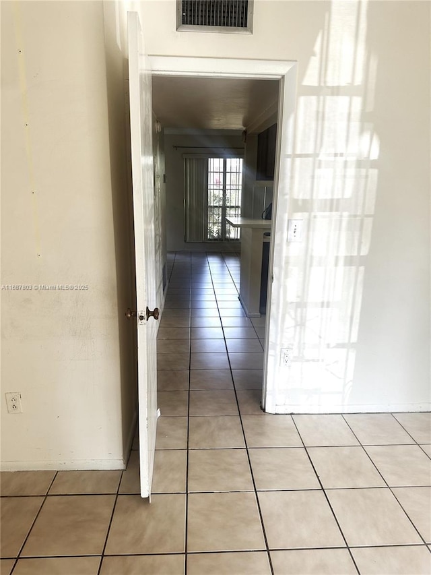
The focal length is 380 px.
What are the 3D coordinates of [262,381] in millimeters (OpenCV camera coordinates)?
(315, 621, 2521)

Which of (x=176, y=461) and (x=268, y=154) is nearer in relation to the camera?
(x=176, y=461)

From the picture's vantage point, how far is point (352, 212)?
2.18m

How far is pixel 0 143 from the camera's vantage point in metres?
1.57

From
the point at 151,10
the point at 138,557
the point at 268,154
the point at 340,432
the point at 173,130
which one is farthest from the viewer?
the point at 173,130

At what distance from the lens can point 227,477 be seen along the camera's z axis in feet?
6.29

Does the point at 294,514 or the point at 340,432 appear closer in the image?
the point at 294,514

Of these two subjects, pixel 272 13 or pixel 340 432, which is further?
pixel 340 432

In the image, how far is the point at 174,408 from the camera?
248 cm

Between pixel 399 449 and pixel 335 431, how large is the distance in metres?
0.36

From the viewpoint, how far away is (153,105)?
3824 mm

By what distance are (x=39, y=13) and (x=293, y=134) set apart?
1.27 metres

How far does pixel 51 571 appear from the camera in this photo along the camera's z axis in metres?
1.44

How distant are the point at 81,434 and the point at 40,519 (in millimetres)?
381

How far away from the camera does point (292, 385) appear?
2418mm

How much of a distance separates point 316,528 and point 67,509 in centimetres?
110

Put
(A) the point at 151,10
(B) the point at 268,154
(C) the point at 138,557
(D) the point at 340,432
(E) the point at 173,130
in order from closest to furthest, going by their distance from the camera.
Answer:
(C) the point at 138,557 < (A) the point at 151,10 < (D) the point at 340,432 < (B) the point at 268,154 < (E) the point at 173,130

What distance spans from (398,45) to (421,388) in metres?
2.02

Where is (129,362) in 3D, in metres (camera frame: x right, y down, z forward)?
(-0.48, 0.42, 2.12)

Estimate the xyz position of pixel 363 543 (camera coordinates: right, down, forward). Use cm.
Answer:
(62, 106, 158)

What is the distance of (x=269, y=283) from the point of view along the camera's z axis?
230cm

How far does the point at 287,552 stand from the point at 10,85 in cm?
219

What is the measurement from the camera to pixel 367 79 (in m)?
2.02
